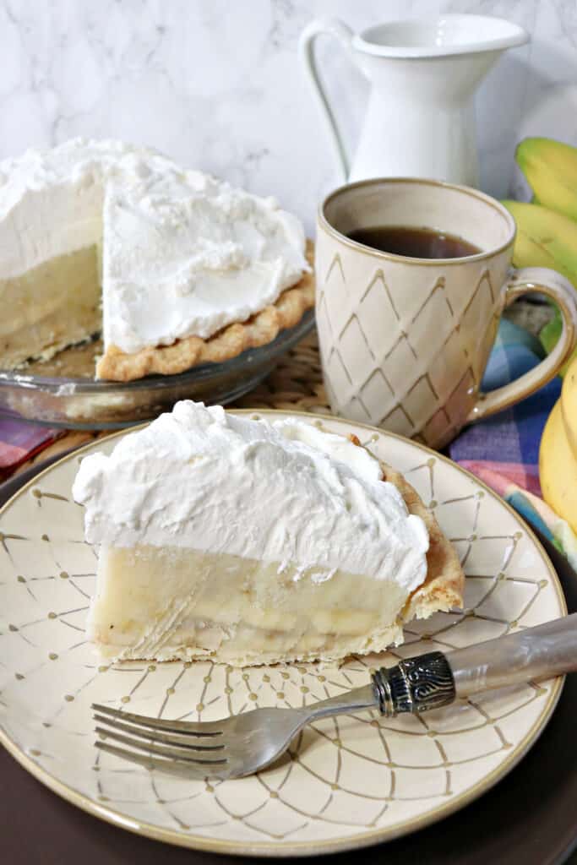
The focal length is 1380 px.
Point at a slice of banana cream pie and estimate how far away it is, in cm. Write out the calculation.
Pixel: (256, 543)
Edge pixels: (86, 526), (460, 568)
Apparent size = √((460 - 86)² + (568 - 526)²) = 376 px
Actual size ≈ 13.2 cm
Depth = focal length · actual size / apparent size = 1380 · 13.2 / 376 = 48.4 cm
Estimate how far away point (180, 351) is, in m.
0.60
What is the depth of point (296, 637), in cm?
49.7
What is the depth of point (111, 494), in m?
0.47
